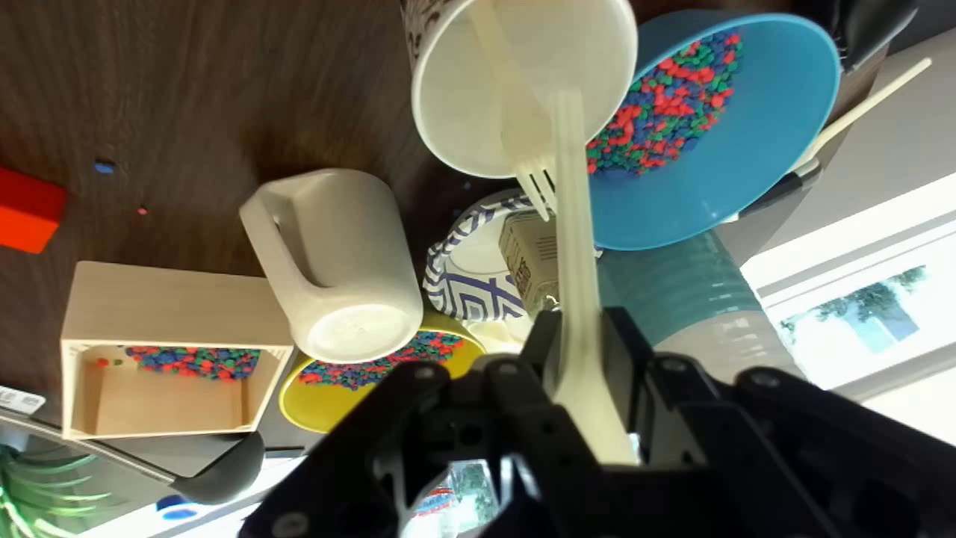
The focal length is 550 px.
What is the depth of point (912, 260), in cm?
108.9
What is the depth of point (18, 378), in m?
0.443
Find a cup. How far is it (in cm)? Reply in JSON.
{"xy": [320, 215], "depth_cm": 33.6}
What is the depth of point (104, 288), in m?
0.359
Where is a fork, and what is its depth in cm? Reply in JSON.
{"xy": [529, 155], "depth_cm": 23.2}
